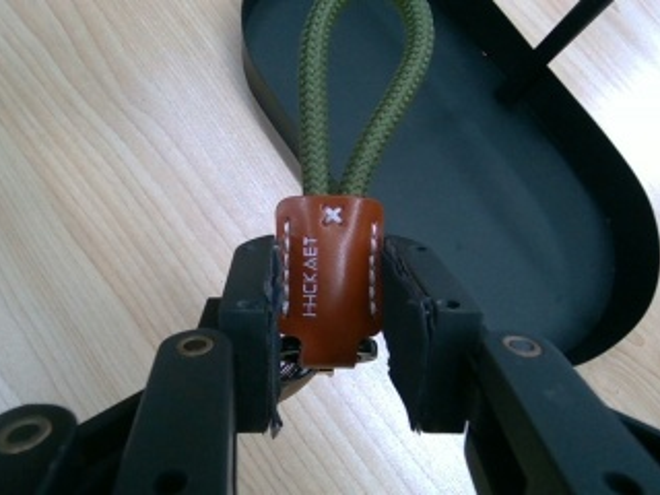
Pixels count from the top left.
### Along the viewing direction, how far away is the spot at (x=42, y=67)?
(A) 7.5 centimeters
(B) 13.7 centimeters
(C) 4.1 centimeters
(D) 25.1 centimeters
D

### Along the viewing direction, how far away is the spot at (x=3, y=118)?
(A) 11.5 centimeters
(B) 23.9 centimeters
B

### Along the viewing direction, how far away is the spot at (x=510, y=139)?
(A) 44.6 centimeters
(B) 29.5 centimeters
B

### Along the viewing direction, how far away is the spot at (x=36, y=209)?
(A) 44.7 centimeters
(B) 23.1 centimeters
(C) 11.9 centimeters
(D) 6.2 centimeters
B

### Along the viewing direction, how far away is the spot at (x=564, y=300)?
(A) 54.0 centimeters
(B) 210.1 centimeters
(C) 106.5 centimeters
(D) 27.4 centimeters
D

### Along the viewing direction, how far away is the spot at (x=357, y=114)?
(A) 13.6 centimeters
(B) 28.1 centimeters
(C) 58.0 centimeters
B

